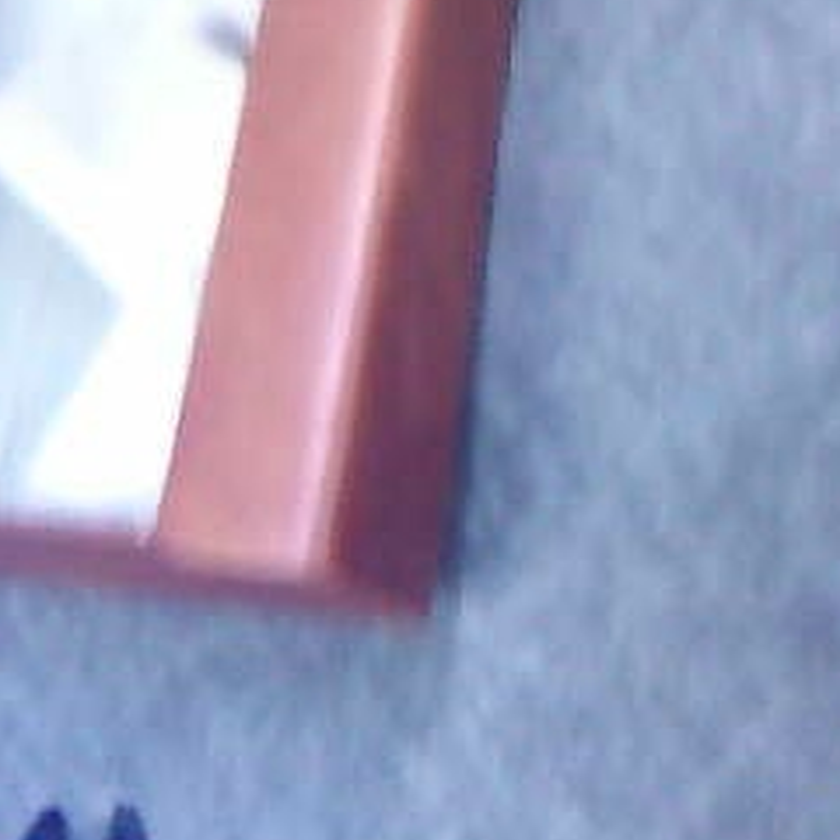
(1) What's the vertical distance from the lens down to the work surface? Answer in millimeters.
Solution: 188 mm
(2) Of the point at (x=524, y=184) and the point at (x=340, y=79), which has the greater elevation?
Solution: the point at (x=340, y=79)
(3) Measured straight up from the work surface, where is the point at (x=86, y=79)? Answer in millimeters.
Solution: 17 mm
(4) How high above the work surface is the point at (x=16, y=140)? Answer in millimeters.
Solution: 19 mm
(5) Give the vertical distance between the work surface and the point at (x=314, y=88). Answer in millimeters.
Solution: 35 mm
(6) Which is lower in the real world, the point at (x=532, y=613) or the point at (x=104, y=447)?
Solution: the point at (x=532, y=613)
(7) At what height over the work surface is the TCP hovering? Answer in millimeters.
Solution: 95 mm
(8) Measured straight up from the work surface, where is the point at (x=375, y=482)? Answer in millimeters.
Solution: 30 mm
